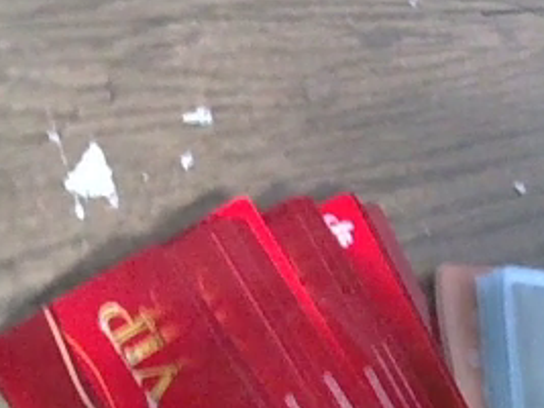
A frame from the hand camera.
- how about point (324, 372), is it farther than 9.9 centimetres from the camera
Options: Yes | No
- Yes
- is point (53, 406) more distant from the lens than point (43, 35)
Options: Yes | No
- No
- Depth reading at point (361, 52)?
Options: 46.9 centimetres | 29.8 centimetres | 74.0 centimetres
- 29.8 centimetres
